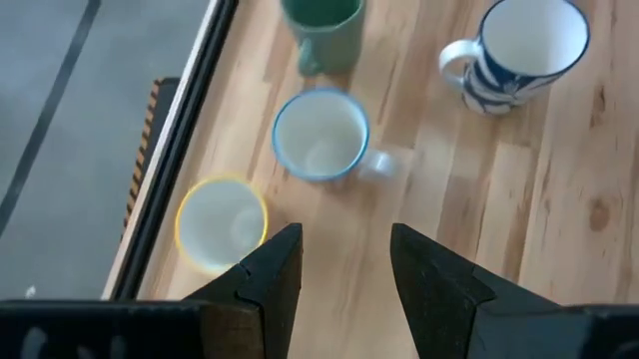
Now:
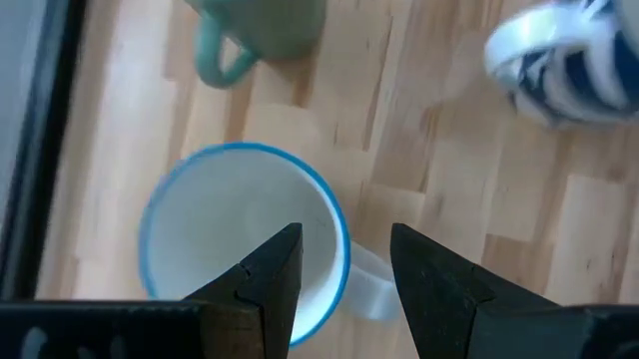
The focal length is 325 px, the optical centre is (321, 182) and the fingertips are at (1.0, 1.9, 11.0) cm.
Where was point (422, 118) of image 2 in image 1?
[412, 107]
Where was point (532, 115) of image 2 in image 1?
[475, 109]
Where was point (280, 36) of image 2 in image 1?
[337, 57]
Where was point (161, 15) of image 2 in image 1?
[265, 47]
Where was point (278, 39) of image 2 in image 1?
[334, 59]
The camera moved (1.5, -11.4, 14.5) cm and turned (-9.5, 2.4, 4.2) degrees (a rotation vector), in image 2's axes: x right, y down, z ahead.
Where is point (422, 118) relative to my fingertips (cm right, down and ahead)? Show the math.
Same point in image 1: (412, 107)
Lens distortion: small
Corrected for the turn = (412, 107) rotated by (9.5, -2.4, -4.2) degrees = (394, 42)
Shift in y = 42 − 118 = -76 px
Pixels from centre = 42 − 182 = -140 px
Depth = (focal length × move down − pixels from centre × move ahead) ÷ shift = (325 × (-11.4) − (-140) × 14.5) ÷ (-76) = (-3705 − (-2030)) ÷ (-76) = -1675 ÷ (-76) = 22.0 cm
Right of the camera = (x − centre x) × depth ÷ focal length = (422 − 321) × 22.0 ÷ 325 = 6.8 cm
Down from the camera = (y − centre y) × depth ÷ focal length = (118 − 182) × 22.0 ÷ 325 = -4.3 cm
Offset = (right, down, depth) − fingertips = (6.8, -4.3, 22.0) − (1.0, 1.9, 11.0) = (5.8, -6.2, 11.0) cm
Would closing now pinch that exact spot? no
